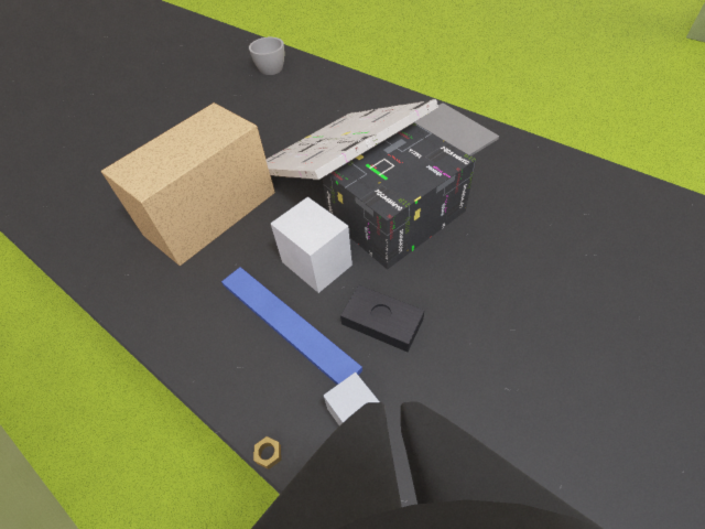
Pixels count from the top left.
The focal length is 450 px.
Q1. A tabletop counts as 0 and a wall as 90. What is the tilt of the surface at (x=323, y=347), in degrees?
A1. Approximately 0°.

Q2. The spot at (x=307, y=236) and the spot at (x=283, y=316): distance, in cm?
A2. Approximately 8.0 centimetres.

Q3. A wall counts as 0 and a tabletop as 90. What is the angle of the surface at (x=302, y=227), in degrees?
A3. Approximately 90°.

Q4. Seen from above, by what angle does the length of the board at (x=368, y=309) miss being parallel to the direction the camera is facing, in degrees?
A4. Approximately 58°.

